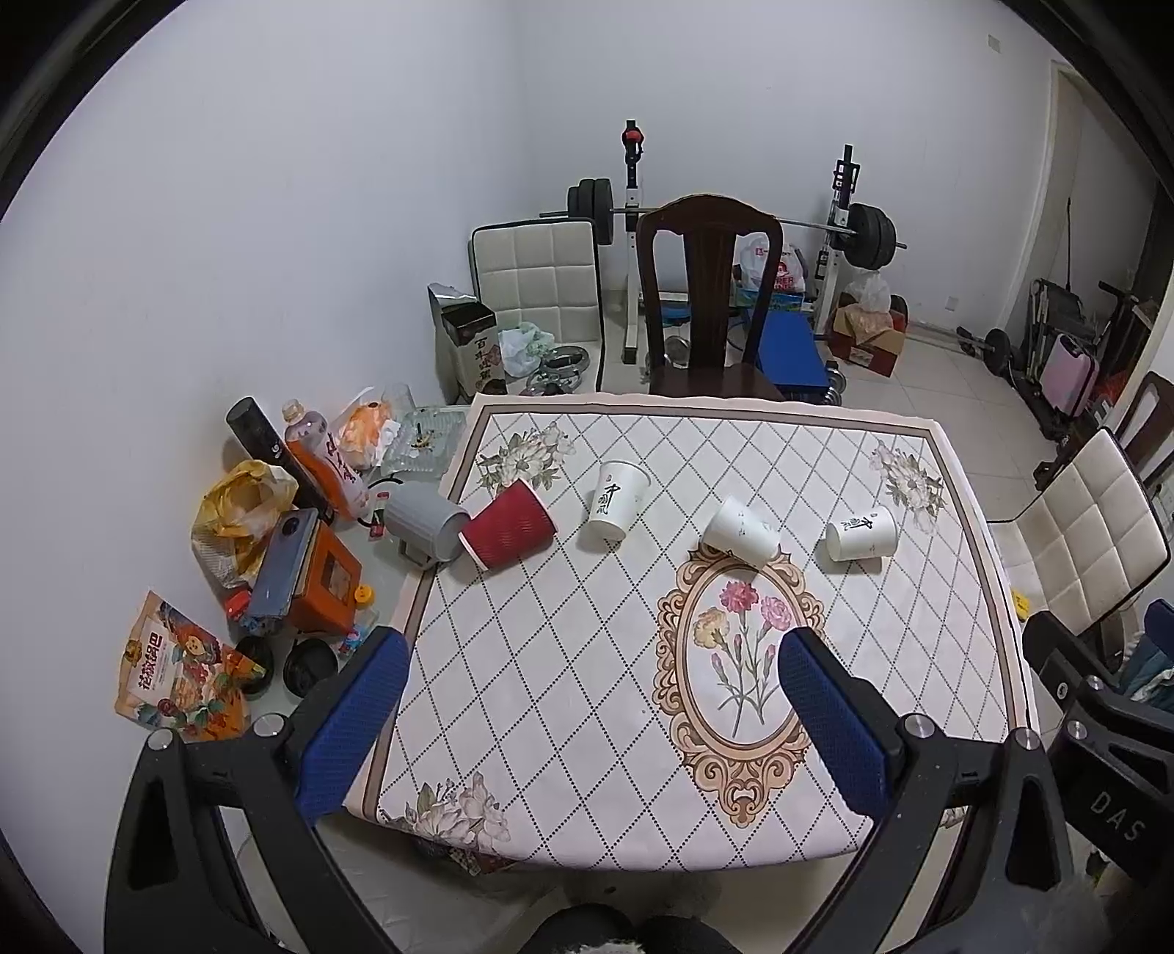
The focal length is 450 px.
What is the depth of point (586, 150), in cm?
167.4
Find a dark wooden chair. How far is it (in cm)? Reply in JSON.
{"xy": [703, 294], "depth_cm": 116.7}
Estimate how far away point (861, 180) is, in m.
1.545
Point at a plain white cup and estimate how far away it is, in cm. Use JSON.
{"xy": [741, 531], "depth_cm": 52.0}
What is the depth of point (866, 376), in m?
1.901
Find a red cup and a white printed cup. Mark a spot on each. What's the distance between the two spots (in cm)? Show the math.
Red cup: pixel (508, 524), depth: about 54.5 cm
White printed cup: pixel (616, 500), depth: about 56.5 cm
Offset across the image: about 13.6 cm
Depth offset = 56.5 - 54.5 = 2.0 cm
Straight-line distance = sqrt(offset across the image^2 + depth offset^2) = sqrt(13.6^2 + 2.0^2) = 13.7 cm
